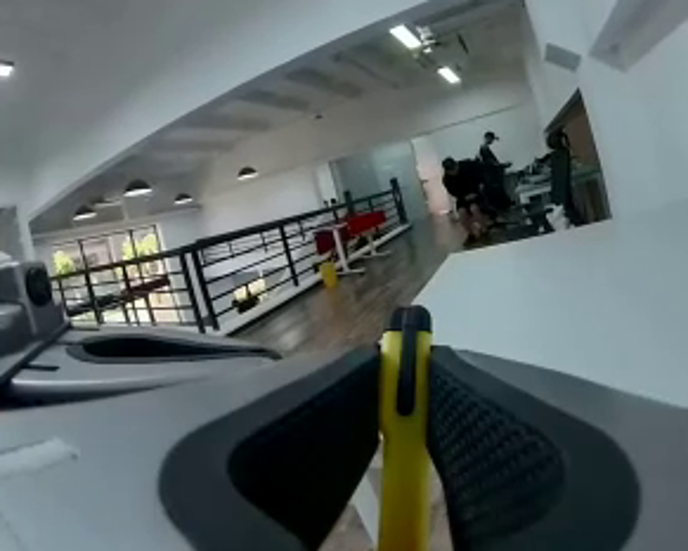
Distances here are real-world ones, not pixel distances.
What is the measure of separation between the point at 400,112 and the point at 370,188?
3.766 ft

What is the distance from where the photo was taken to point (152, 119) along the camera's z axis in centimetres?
286.8

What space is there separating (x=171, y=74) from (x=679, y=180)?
11.532 ft

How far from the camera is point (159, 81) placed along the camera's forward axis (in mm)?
2718

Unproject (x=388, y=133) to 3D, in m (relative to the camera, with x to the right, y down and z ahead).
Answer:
(0.574, -1.909, 4.588)

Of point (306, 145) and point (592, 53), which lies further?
point (306, 145)

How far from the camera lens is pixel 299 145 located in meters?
4.832

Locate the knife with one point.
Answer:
(403, 485)

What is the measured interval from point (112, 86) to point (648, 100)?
425.5 centimetres

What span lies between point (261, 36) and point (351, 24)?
2.341 feet

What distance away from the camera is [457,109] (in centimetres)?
430.8

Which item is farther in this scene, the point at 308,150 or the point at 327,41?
the point at 308,150

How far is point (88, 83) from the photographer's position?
3.186m

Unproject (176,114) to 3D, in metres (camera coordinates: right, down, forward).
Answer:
(-1.435, -1.243, 2.720)

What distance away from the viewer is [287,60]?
2132 mm

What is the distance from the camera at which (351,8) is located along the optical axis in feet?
6.001

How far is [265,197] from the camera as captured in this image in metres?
4.897

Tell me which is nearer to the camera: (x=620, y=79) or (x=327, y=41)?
(x=620, y=79)
